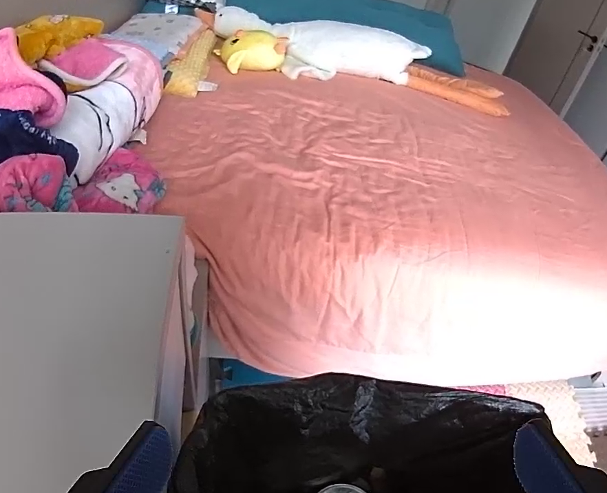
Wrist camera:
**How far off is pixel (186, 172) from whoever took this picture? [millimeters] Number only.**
812

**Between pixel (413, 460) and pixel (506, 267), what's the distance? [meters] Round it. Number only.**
0.59

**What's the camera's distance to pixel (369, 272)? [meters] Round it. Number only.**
0.79

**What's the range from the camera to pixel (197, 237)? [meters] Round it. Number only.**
0.72

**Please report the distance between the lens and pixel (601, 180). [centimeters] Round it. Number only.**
128

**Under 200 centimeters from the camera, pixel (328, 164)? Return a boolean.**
true

